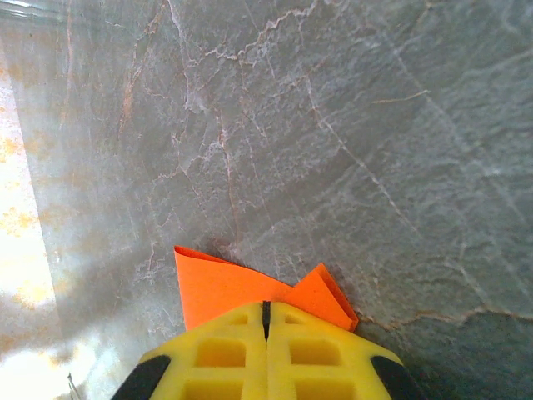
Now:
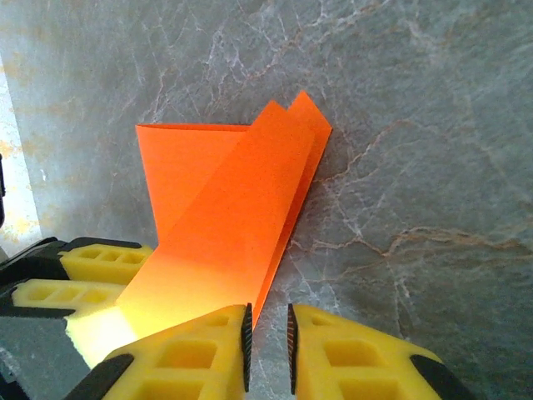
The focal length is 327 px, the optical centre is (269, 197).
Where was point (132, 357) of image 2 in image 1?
on the gripper
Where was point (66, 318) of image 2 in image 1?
out of view
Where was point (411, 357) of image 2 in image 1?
on the gripper
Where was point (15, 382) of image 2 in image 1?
out of view
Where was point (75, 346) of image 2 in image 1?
out of view
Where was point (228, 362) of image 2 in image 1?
on the gripper
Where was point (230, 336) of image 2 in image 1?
on the gripper
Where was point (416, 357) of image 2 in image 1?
on the gripper
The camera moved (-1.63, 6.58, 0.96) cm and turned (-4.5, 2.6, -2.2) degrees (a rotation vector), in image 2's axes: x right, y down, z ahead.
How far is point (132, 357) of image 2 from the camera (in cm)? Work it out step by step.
In image 1: it moves with the camera, so can't triangulate
Depth by eye ≈ 6.3 cm
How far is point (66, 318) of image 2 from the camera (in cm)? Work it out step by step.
In image 1: out of view, so can't triangulate
Depth by eye ≈ 11.9 cm
